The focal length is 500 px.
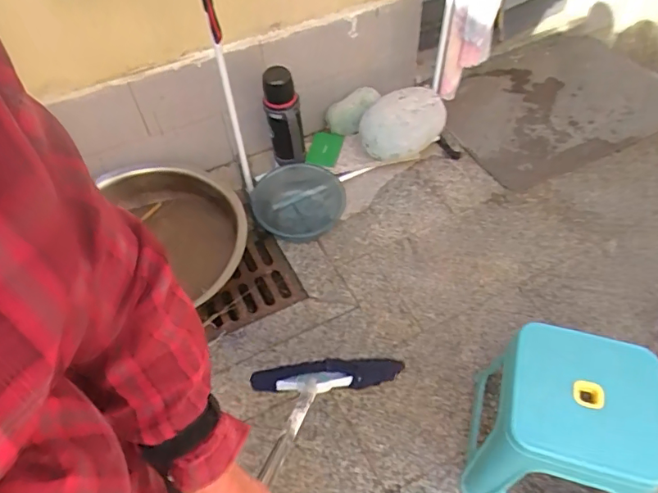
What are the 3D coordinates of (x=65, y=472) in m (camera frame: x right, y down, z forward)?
(-0.120, 0.104, 0.228)

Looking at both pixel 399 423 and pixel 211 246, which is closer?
pixel 399 423

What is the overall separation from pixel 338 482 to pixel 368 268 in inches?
23.03

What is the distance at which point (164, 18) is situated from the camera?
1.190 metres

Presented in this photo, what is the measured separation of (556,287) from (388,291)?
1.522 feet

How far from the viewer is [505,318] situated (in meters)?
1.339

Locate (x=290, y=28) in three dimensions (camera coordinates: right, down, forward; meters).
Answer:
(-0.110, -0.624, 1.424)

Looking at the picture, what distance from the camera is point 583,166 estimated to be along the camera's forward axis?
1608 millimetres

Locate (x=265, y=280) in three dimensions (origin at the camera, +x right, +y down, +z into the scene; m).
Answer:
(-0.189, 0.102, 1.491)

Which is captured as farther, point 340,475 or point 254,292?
point 254,292

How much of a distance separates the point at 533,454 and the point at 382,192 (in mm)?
991

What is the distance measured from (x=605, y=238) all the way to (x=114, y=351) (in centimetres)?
145.3

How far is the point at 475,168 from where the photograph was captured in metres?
1.644

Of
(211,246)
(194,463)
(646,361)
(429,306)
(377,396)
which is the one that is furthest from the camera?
(211,246)

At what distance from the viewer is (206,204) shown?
5.123ft

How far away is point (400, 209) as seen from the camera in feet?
5.198

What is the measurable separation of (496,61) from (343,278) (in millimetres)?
1015

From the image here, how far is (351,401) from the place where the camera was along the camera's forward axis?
122.2 cm

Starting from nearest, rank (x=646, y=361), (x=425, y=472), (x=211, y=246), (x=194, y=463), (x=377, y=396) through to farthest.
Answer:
(x=194, y=463) → (x=646, y=361) → (x=425, y=472) → (x=377, y=396) → (x=211, y=246)

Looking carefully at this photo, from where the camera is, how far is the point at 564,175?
5.237 ft

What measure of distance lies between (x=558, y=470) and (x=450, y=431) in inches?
13.46

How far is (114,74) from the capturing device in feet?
4.610

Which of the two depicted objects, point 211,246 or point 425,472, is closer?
point 425,472
